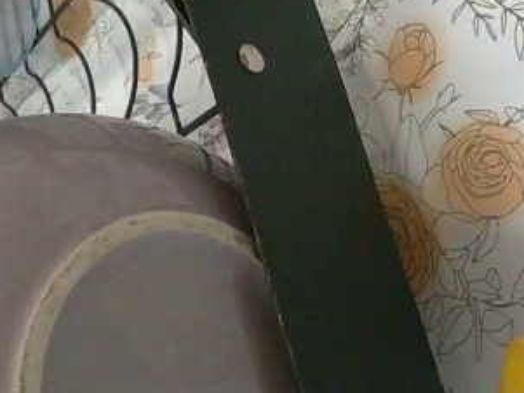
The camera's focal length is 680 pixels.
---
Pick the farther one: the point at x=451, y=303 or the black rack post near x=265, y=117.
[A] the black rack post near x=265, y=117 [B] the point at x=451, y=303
B

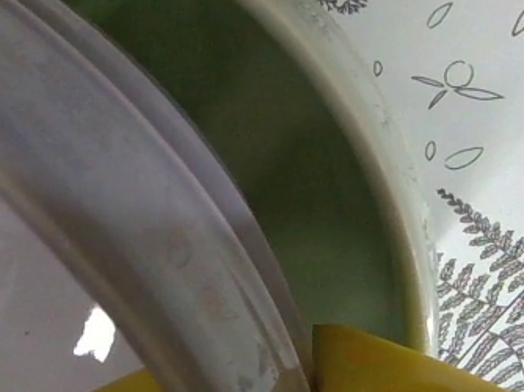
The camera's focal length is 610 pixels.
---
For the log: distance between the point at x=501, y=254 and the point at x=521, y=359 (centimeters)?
3.1cm.

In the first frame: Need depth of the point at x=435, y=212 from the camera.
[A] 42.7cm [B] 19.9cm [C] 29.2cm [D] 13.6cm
B

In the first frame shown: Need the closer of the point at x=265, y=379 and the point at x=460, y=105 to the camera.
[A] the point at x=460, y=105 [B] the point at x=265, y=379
B

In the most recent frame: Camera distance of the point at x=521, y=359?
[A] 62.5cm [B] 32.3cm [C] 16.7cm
C

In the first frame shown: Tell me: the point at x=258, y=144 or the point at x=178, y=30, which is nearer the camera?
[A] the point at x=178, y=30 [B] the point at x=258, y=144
B

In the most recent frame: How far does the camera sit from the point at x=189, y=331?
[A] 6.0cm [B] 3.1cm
A

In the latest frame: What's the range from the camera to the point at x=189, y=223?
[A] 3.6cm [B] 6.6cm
B

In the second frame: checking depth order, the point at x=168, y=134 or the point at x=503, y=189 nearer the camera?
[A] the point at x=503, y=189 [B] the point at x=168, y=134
B

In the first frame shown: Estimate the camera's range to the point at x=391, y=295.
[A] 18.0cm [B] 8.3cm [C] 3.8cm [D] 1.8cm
A

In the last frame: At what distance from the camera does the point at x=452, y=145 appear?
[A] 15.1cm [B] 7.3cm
A

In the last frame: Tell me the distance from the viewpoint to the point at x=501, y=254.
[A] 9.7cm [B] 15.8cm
B

